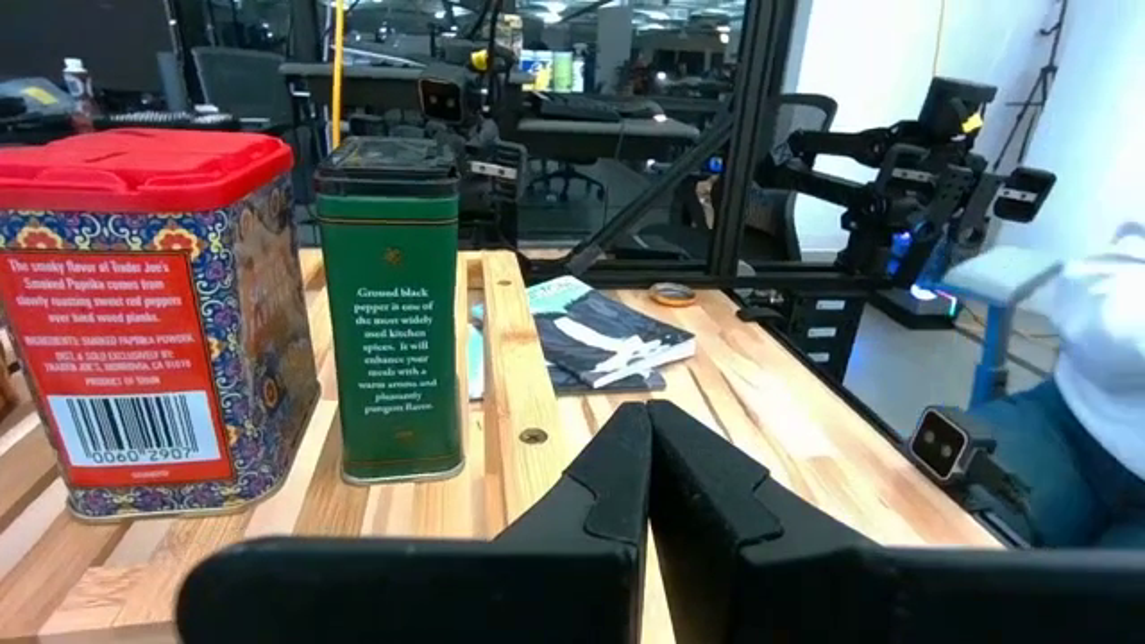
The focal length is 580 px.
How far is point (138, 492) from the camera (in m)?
0.136
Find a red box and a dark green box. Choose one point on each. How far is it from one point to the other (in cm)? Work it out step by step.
Red box: at (144, 322), depth ~ 11.8 cm
Dark green box: at (390, 313), depth ~ 13.5 cm
Gap across the image ~ 4.6 cm
Depth gap = 13.5 - 11.8 = 1.7 cm
Distance = sqrt(gap across the image**2 + depth gap**2) = sqrt(4.6**2 + 1.7**2) = 4.9 cm
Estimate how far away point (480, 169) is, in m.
0.576
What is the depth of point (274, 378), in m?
0.151
